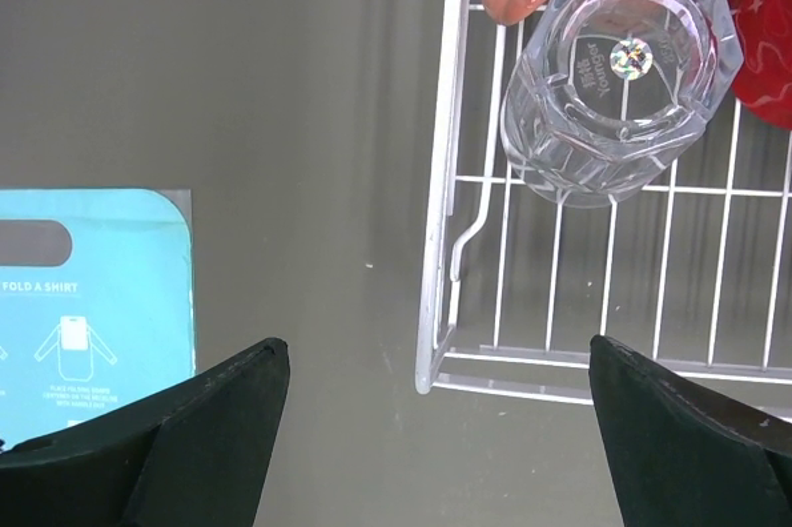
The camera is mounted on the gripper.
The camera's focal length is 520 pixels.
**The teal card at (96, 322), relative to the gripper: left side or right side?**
Left.

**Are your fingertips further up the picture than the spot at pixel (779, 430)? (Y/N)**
Y.

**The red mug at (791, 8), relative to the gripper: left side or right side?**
Right.

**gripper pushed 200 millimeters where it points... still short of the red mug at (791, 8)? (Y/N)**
N.

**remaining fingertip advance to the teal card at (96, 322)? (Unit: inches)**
4.6 inches.

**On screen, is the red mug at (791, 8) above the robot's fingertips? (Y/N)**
Y.

